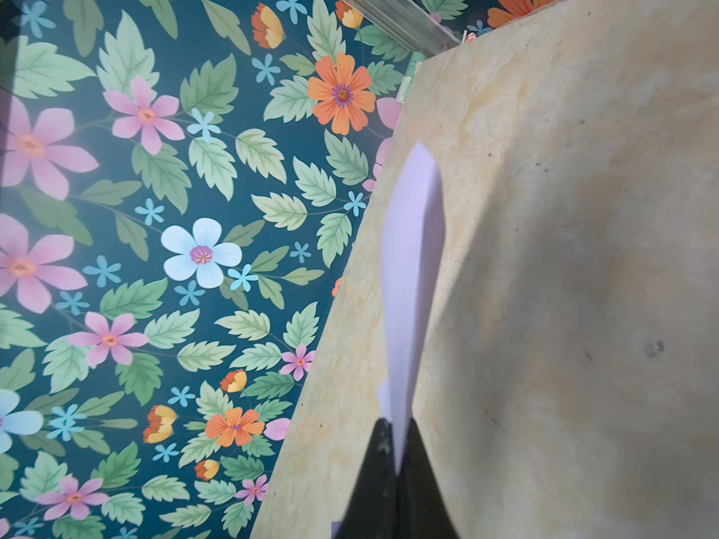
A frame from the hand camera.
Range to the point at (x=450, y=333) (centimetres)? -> Approximately 21.8 cm
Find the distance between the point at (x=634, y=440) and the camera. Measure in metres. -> Approximately 0.112 m
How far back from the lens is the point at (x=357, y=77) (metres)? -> Approximately 0.367 m
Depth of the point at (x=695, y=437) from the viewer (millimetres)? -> Approximately 97 mm
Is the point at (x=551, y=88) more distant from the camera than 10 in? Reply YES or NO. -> NO
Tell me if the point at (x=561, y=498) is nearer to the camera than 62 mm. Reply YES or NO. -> NO
